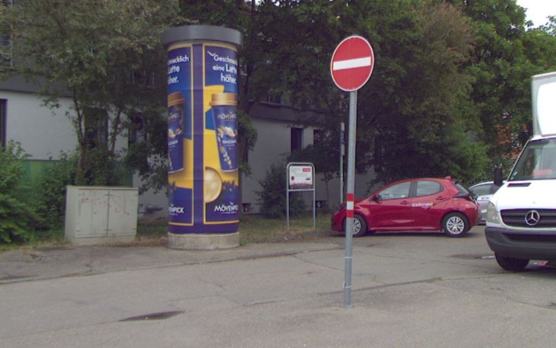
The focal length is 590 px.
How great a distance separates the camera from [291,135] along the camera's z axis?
30.0m

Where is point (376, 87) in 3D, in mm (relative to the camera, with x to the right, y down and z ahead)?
(3033, -2547, 18377)

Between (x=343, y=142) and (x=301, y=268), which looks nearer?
(x=301, y=268)

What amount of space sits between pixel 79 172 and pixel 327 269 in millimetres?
7160

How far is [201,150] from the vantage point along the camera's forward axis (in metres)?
11.3

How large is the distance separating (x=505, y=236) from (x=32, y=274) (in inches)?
283

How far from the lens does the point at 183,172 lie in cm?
1141

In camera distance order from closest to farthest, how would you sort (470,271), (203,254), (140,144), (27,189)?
(470,271), (203,254), (27,189), (140,144)

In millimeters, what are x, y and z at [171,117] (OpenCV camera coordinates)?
(-2090, -1075, 11610)

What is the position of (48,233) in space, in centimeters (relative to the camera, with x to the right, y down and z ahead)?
(-497, 124, 1277)

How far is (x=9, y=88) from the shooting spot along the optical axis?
16.6 meters

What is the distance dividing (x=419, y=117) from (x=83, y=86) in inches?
429

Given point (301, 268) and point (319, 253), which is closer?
point (301, 268)

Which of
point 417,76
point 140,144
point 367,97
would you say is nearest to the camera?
point 140,144

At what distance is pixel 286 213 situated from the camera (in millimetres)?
20199

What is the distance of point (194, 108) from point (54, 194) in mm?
4560

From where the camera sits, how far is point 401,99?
1934cm

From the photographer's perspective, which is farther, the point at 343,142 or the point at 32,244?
the point at 343,142

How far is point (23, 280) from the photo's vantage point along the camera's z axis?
8.43 metres

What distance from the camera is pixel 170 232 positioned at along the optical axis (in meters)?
11.6

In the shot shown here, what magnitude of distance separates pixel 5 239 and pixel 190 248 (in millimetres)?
3716

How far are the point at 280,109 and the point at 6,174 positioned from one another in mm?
14408

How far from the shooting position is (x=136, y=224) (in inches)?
633
